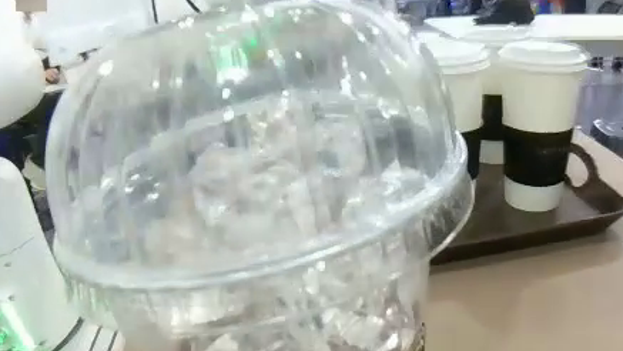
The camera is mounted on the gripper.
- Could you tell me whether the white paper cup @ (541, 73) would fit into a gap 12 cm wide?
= yes
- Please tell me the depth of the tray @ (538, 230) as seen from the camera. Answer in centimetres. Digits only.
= 45.7
